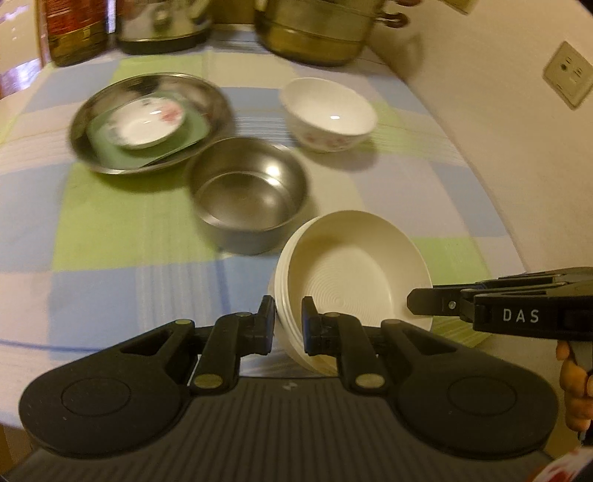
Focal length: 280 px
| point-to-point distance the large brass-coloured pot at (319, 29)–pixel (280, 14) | 8 cm. |
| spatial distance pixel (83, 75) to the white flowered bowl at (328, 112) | 47 cm. |
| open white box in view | No. |
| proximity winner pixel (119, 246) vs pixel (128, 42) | Pixel (119, 246). |
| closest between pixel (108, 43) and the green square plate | The green square plate. |
